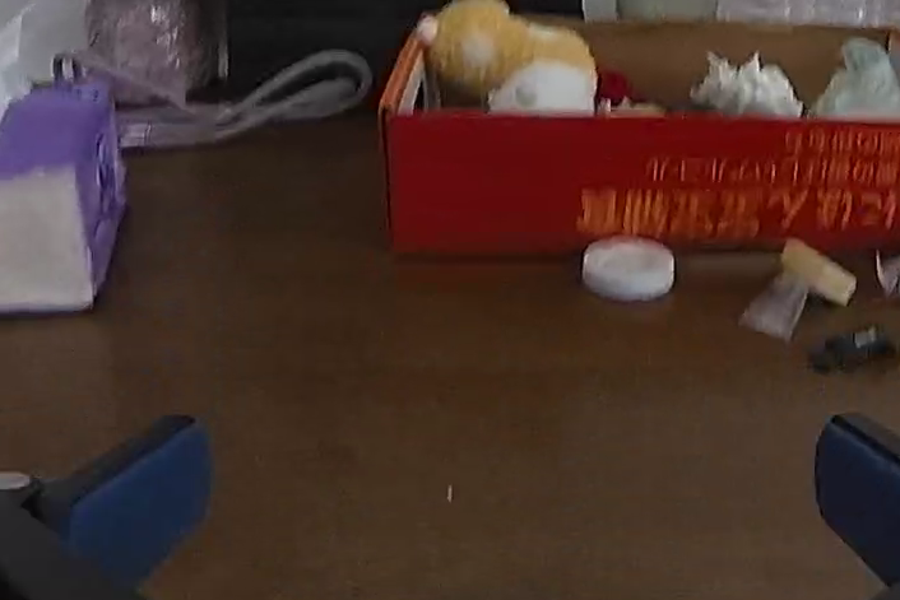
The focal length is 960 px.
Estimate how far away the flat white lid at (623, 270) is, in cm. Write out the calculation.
Real size ≈ 4.1 cm
Endpoints: (580, 270), (676, 270)
Apparent size = 676 - 580 = 96 px
Depth = focal length · real size / apparent size = 960 · 4.1 / 96 = 41.0 cm
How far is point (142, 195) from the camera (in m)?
0.510
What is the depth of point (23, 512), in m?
0.083
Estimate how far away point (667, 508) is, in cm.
27.6
